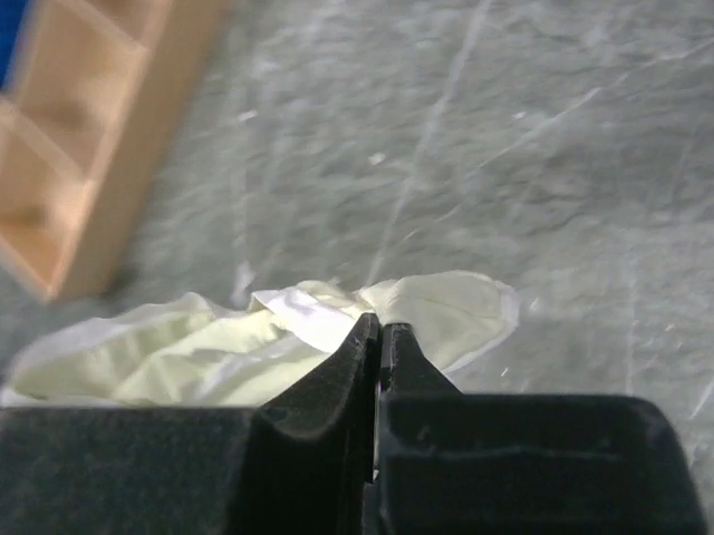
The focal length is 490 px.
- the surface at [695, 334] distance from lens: 10.0 inches.
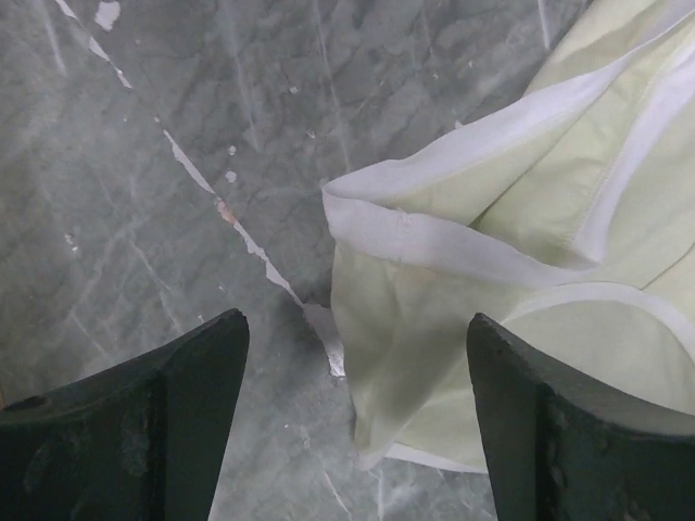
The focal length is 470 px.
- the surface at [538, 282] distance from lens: 6.5 inches.
